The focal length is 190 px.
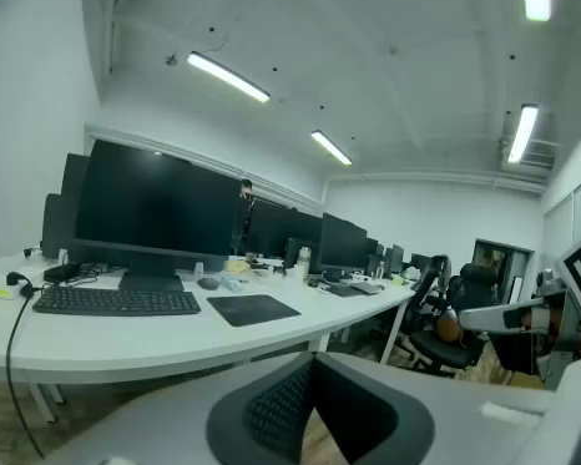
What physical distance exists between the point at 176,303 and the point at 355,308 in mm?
692

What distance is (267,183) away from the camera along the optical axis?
4.133 metres

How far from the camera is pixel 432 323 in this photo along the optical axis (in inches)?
51.54

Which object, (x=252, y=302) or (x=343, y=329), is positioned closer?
(x=252, y=302)

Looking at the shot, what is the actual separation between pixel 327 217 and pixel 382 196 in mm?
3720

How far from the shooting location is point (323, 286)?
109.8cm

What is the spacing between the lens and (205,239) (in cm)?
67.2

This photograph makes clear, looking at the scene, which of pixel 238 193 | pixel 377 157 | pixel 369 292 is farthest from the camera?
pixel 377 157

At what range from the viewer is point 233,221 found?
74.2 centimetres

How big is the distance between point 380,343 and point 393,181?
12.045 ft

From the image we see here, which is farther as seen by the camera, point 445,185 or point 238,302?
point 445,185

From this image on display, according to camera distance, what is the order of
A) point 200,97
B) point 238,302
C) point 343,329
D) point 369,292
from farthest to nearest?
point 200,97
point 343,329
point 369,292
point 238,302

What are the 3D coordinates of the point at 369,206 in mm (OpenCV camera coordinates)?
(1896, -670, 4313)

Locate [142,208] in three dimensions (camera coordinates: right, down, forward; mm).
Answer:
(-475, -88, 536)

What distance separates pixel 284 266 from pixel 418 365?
1.710 meters

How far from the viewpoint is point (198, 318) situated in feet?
1.406

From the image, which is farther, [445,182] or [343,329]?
[445,182]

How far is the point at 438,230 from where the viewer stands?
311.5cm

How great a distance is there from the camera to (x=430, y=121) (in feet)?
8.372

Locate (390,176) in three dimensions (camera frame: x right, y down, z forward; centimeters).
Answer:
(229.9, -137.0, 399.4)

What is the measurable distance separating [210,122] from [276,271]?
11.144ft

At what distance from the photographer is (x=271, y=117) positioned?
3.775 metres

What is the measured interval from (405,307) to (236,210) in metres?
1.556
